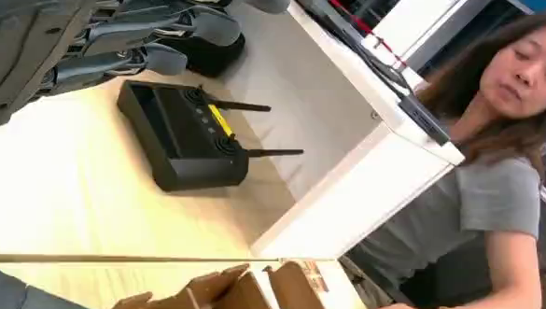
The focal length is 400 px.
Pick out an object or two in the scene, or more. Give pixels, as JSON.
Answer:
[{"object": "white box", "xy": [346, 133]}]

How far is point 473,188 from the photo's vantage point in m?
0.728

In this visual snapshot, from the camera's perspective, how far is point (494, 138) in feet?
2.408

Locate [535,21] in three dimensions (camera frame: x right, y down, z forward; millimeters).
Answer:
(428, -218, 697)

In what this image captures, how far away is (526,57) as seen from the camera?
68.4 cm

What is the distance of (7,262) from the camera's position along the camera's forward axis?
0.944ft

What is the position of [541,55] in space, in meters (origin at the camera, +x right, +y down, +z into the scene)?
(0.427, -0.156, 0.675)

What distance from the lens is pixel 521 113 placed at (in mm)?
701

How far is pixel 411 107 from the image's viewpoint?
1.505 feet

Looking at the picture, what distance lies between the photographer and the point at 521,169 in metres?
0.697

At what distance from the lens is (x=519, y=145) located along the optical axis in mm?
717
